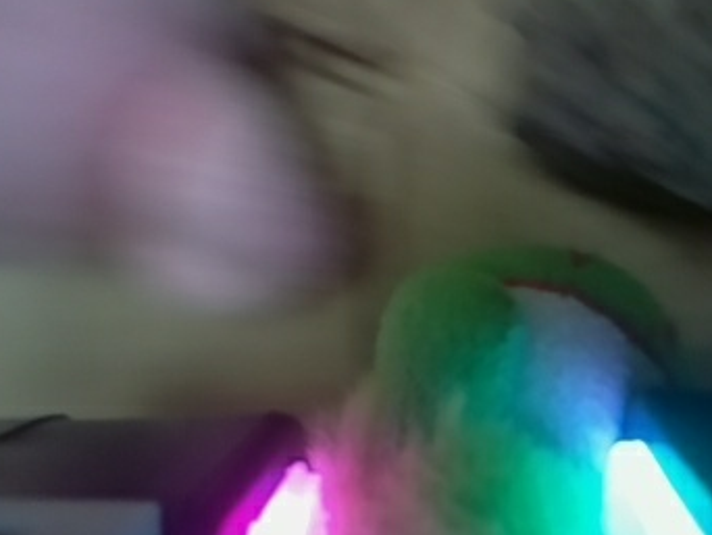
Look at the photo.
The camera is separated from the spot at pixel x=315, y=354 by 92 millimeters.
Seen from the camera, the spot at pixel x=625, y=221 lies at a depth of 87 millimeters.
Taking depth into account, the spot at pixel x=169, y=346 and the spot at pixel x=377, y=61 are 45 millimeters apart.
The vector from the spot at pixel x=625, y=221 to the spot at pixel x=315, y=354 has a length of 44 millimeters.
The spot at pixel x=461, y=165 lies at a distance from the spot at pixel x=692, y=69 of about 31 millimeters.
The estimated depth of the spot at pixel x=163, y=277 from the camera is 90 millimeters.
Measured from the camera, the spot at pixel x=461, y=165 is 86 millimeters away.
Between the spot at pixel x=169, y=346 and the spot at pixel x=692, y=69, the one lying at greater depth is the spot at pixel x=169, y=346.
